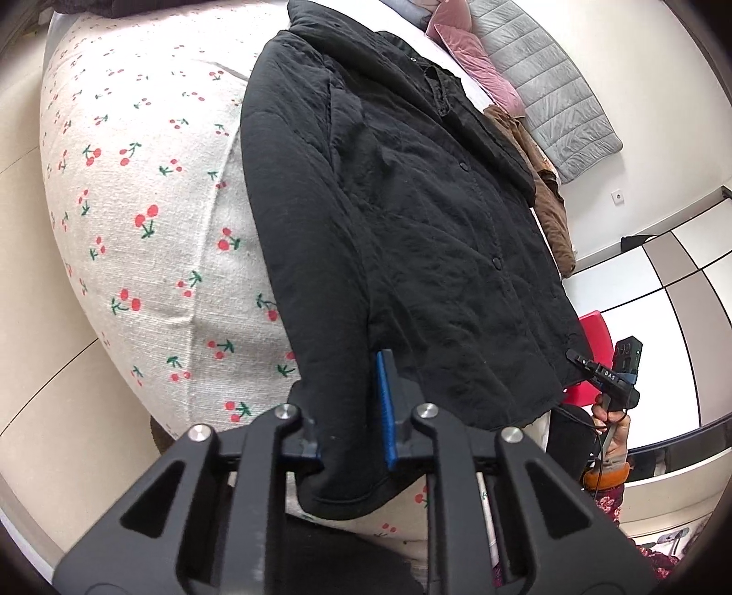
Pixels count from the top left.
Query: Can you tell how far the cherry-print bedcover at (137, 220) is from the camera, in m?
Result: about 0.103 m
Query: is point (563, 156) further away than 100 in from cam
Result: no
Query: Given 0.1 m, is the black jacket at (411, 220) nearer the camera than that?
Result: no
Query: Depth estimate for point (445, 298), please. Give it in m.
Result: about 0.208 m
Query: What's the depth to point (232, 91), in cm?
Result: about 15.4 cm
